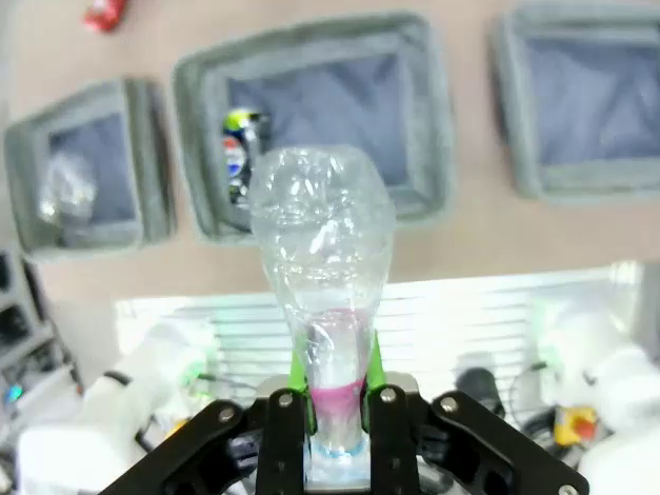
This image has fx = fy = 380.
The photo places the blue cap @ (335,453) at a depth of 0.123 metres.
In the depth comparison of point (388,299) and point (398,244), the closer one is point (398,244).
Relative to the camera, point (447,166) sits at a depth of 0.362 metres.
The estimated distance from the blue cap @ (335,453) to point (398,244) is 0.364 metres.
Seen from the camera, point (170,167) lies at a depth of 0.487 metres.
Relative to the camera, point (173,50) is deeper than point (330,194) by 0.333 metres.
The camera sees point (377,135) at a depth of 0.432 metres.
